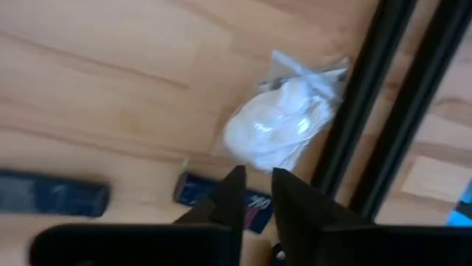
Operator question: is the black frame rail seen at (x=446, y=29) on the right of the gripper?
yes
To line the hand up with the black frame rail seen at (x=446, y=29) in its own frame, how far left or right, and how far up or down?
The gripper should go 16.5 centimetres right and 6.7 centimetres up.
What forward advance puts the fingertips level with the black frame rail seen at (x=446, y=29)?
Estimated 12.2 centimetres.
